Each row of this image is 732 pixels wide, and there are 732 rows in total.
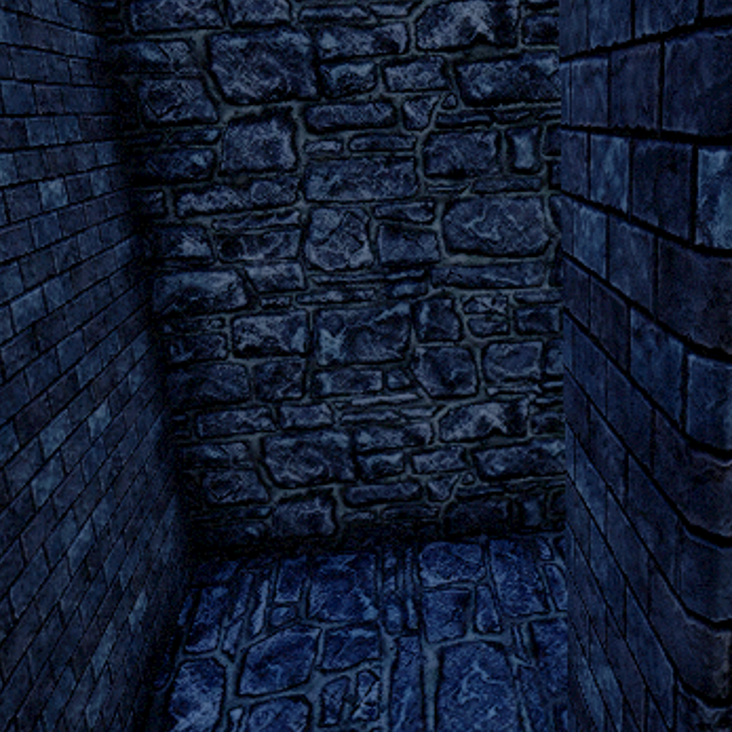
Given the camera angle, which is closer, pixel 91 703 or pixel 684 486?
pixel 684 486

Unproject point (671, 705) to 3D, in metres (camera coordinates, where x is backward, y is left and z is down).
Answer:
(-1.55, -0.69, 0.74)

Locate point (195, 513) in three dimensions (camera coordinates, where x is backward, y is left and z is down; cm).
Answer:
(-661, 154, 130)

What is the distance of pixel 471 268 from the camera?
5.73 metres

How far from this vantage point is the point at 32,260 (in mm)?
3916

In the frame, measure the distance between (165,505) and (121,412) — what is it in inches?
46.8

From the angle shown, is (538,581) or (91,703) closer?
(91,703)

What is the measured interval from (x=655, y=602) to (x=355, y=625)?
4554 millimetres

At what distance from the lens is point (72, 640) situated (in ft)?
14.0

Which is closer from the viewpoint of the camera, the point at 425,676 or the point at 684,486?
the point at 684,486

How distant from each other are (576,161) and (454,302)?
4.09 meters

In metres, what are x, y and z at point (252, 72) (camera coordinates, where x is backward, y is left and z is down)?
(-5.16, 0.88, -2.33)

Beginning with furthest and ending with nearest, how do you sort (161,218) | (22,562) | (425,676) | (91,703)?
(161,218), (425,676), (91,703), (22,562)

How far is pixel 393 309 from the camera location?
5870 mm

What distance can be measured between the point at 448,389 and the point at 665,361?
189 inches

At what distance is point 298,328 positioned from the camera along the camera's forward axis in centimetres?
594

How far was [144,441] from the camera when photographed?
18.1ft

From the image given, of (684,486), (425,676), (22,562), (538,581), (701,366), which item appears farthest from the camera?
(538,581)

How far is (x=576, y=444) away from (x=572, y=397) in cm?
14

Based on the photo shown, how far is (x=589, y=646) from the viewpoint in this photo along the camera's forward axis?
7.32 feet

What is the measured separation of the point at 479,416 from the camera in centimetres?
624

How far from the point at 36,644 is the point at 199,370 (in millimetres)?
2637

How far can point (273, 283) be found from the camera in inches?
228
